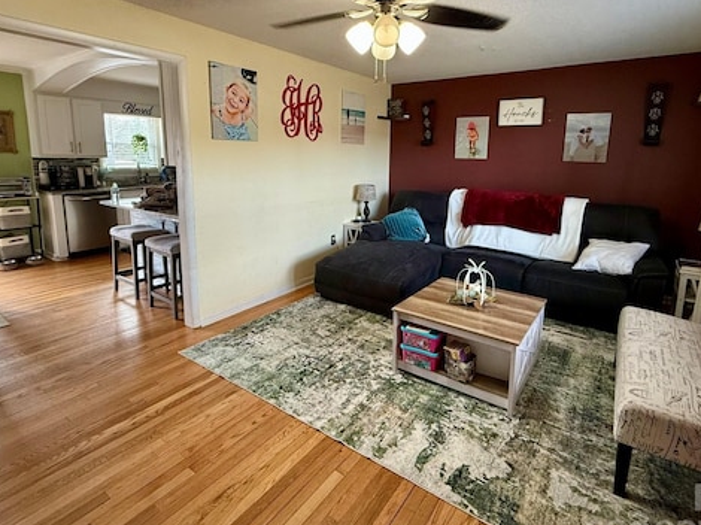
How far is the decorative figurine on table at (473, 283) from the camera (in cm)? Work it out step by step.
Edges: (482, 261), (472, 307)
True span: about 30.3 cm
Apparent span = sqrt((482 - 472)^2 + (307 - 261)^2) = 47 px
Focal length: about 380 px
Distance from the camera = focal length * true span / apparent span = 380 * 30.3 / 47 = 245.0 cm
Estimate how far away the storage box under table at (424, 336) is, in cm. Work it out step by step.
Edges: (400, 330), (443, 342)
True span: about 27.3 cm
Apparent span = sqrt((443 - 400)^2 + (342 - 330)^2) = 45 px
Distance from the camera = focal length * true span / apparent span = 380 * 27.3 / 45 = 230.5 cm
